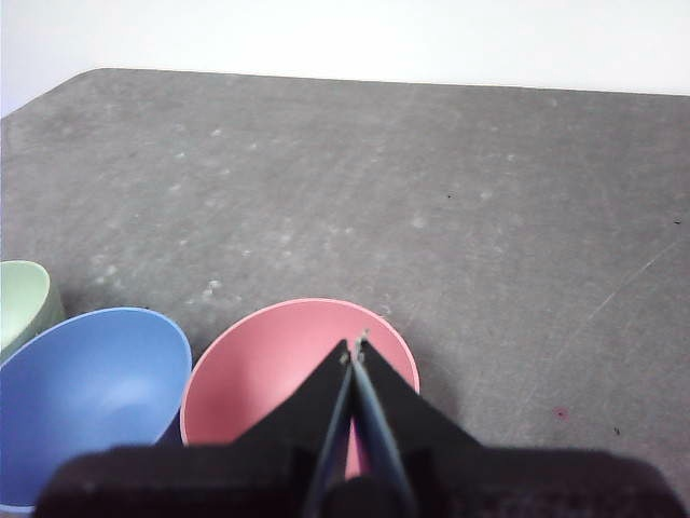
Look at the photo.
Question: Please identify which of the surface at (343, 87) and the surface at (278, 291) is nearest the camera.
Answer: The surface at (278, 291)

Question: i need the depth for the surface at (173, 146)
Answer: About 0.695 m

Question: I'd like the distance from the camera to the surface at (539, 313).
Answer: About 0.417 m

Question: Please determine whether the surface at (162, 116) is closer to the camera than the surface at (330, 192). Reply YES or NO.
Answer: NO

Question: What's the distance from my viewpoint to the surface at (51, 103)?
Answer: About 0.850 m

